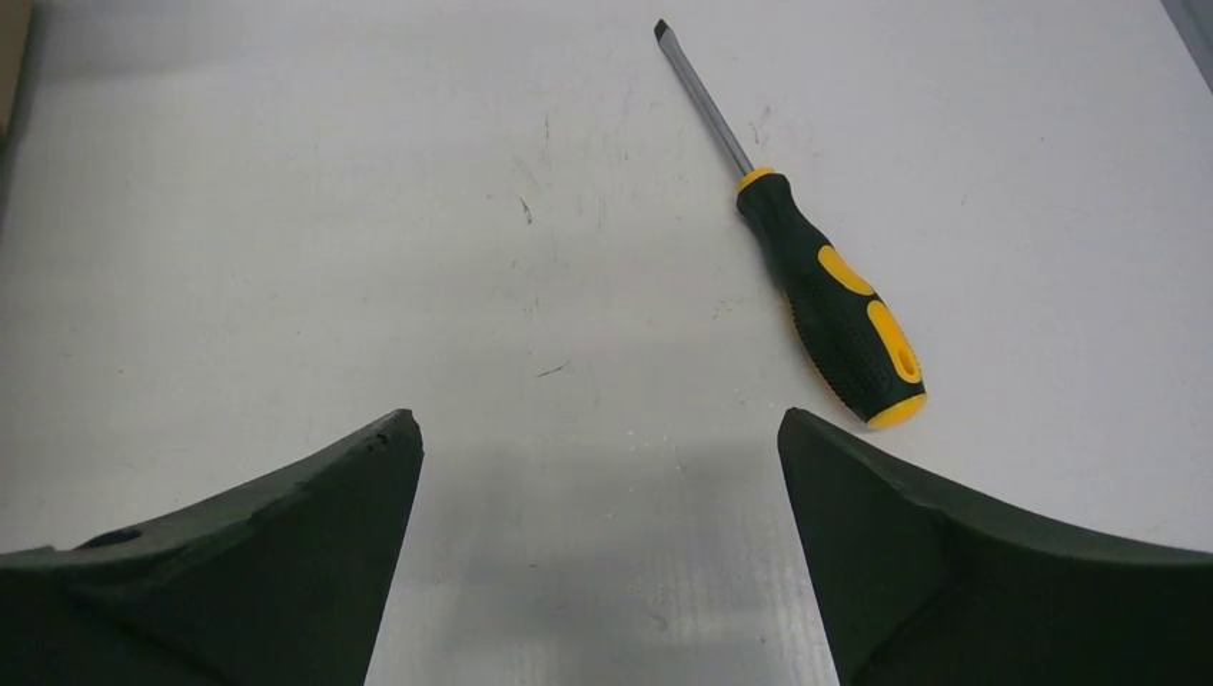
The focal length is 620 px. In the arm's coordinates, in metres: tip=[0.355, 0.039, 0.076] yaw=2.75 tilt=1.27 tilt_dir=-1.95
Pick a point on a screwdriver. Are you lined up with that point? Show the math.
Screwdriver: pixel (837, 307)
Where the gripper would land, going straight down: (616, 467)
Gap right in the image ≈ 0.071 m
Gap up in the image ≈ 0.045 m
Image right, in the arm's axes = (cos(yaw), sin(yaw)) = (cos(2.75), sin(2.75)) = (-0.924, 0.382)
Image up, in the arm's axes = (-sin(yaw), cos(yaw)) = (-0.382, -0.924)
Move = gap right × image right + gap up × image up = 0.071 × (-0.924, 0.382) + 0.045 × (-0.382, -0.924) = (-0.083, -0.014) m
Goal = tip + move = (0.355, 0.039) + (-0.083, -0.014) = (0.272, 0.025) m
Distance to move = √((-0.083)² + (-0.014)²) = 0.084 m
Lined up (within 0.02 m)? 0.084 ≥ 0.02, so no
